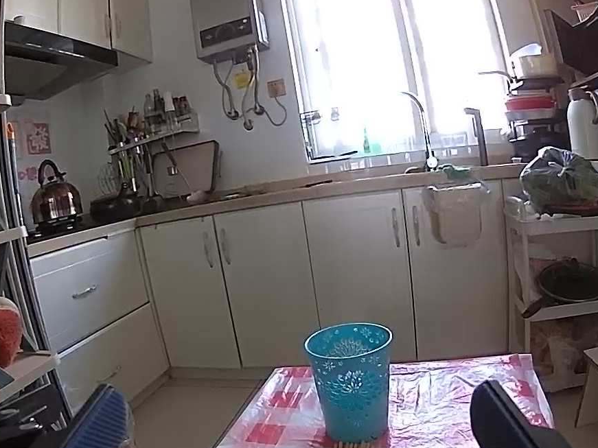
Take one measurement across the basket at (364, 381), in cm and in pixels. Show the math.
True size: about 10.9 cm
Edge pixels: (315, 382), (388, 382)
Apparent size = 388 - 315 = 73 px
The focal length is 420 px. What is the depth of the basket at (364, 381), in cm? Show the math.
Depth = focal length * true size / apparent size = 420 * 10.9 / 73 = 62.7 cm
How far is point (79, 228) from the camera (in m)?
1.526
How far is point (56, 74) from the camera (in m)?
1.552
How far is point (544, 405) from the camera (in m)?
0.586
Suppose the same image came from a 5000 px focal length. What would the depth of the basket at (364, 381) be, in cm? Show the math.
Depth = focal length * true size / apparent size = 5000 * 10.9 / 73 = 746.6 cm
